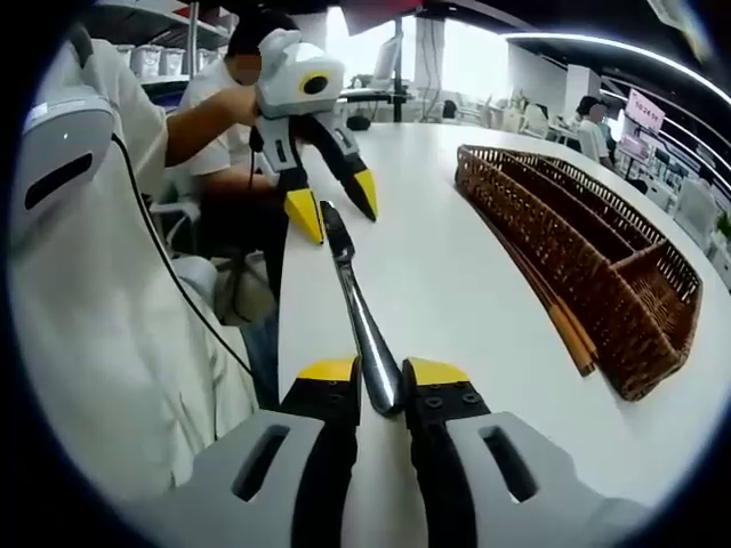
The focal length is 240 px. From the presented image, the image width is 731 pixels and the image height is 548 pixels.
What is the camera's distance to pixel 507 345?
126mm

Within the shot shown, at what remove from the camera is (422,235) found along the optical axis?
0.706ft

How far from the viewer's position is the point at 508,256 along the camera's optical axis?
0.194 m

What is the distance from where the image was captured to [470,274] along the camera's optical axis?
17.6cm

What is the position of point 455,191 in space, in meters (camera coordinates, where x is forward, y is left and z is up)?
(0.296, -0.100, 0.082)

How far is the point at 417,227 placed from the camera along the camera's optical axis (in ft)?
0.740

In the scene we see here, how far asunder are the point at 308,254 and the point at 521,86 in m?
5.227

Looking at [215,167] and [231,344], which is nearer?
[231,344]

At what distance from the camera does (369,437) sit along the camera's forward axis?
8.9 centimetres

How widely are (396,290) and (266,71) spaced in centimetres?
22.3

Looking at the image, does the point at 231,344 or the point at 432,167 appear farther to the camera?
the point at 432,167

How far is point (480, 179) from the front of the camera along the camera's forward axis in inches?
9.85

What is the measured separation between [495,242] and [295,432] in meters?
0.215

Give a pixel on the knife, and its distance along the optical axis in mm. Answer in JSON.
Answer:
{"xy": [353, 303], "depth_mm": 153}

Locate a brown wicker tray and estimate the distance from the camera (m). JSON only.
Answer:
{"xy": [571, 239], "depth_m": 0.138}

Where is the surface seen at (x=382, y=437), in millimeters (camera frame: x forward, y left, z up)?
(89, -2, -85)

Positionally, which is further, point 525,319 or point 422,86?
point 422,86

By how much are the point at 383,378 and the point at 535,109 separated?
378.1cm

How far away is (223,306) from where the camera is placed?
966 mm
